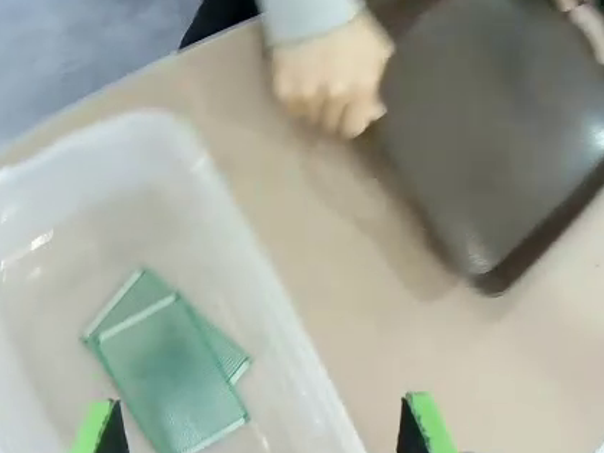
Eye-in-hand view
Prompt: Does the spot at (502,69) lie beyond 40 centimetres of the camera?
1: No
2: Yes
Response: 2

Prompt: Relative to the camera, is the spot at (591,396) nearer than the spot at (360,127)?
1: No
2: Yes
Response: 1

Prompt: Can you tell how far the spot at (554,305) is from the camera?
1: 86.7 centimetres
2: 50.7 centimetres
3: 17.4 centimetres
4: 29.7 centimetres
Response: 2

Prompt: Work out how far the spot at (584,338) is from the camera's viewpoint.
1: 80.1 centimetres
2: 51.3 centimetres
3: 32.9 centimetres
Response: 2

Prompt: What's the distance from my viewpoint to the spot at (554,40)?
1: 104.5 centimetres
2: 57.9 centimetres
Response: 2

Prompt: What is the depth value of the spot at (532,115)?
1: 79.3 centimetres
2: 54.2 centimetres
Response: 2

